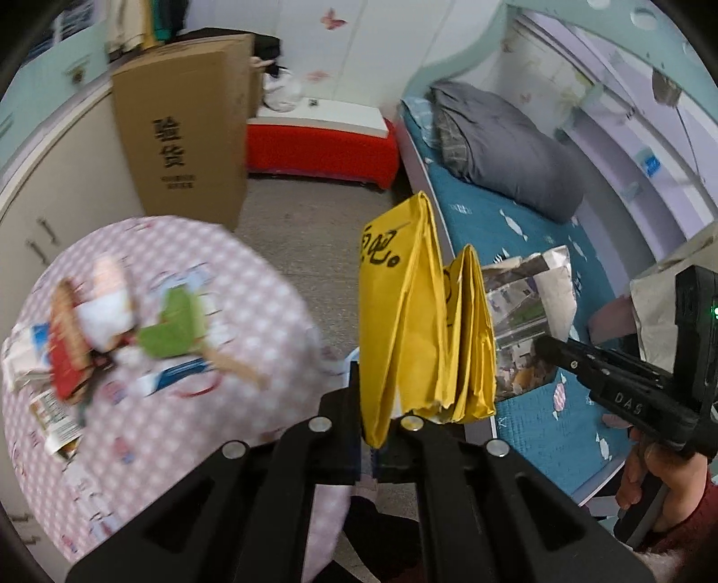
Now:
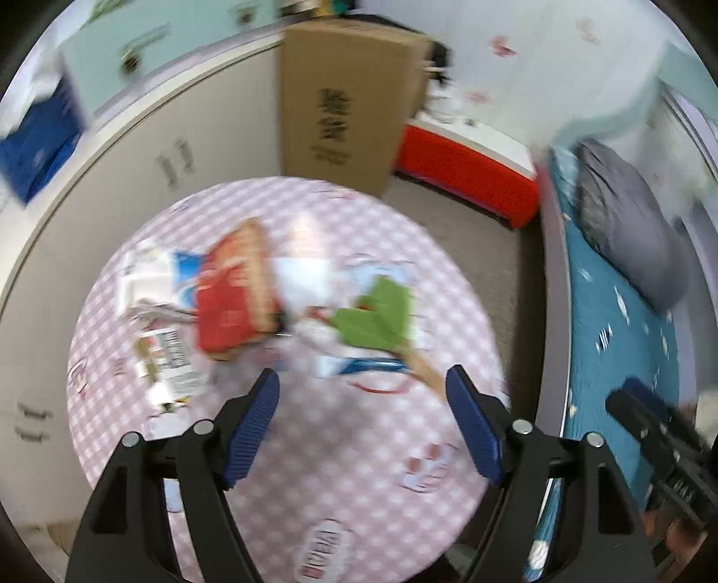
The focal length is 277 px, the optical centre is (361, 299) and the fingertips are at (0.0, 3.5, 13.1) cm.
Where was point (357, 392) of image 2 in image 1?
[180, 400]
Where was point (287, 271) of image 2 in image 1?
[89, 313]
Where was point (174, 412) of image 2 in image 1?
[73, 460]
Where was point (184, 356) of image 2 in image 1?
[62, 410]
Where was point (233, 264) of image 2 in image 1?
[58, 321]
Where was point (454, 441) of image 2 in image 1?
[286, 425]
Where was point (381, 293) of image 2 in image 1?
[172, 303]
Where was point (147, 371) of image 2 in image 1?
[43, 432]
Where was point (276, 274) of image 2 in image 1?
[81, 319]
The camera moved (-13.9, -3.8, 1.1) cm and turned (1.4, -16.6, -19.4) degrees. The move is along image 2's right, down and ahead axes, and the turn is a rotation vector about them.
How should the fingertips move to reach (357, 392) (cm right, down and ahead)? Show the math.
Same point in image 1: (180, 400)
Lens distortion: too large to triangulate
Depth by eye: about 26.5 cm
Right of the camera: about -0.3 cm
Down from the camera: about 9.3 cm
Offset = (right, down, depth) - fingertips = (-0.3, 9.3, 26.5) - (0.0, 3.5, 13.1) = (-0.3, 5.8, 13.4) cm
Between the fingers? no
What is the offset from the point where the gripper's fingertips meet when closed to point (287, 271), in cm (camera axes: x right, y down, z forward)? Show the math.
Same point in image 1: (89, 313)
Lens distortion: too large to triangulate
Depth by eye: about 23.6 cm
Right of the camera: about -6.5 cm
Down from the camera: about -2.5 cm
Offset = (right, down, depth) - fingertips = (-6.5, -2.5, 23.6) - (0.0, 3.5, 13.1) = (-6.5, -6.0, 10.5) cm
Between the fingers? no
